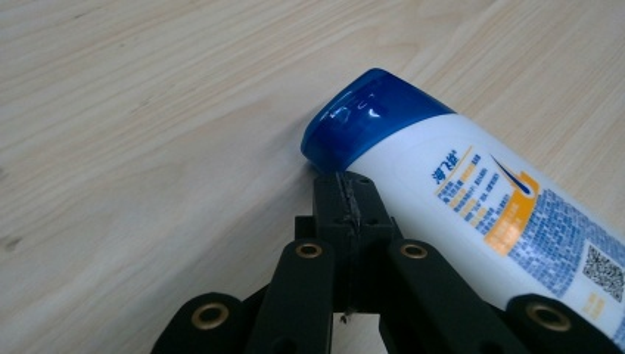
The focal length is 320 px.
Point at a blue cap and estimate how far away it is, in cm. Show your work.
Position in the image: (381, 105)
Opposite edges: (301, 149), (417, 88)
Size in pixels = √((417 - 301)² + (149 - 88)²) = 131 px
True size ≈ 5.0 cm
Distance from the camera = focal length × true size / size in pixels = 320 × 5.0 / 131 = 12.2 cm
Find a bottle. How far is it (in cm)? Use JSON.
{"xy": [472, 202], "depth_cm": 10.0}
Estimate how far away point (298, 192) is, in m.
0.130
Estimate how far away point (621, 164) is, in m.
0.160
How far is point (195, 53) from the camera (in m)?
0.149
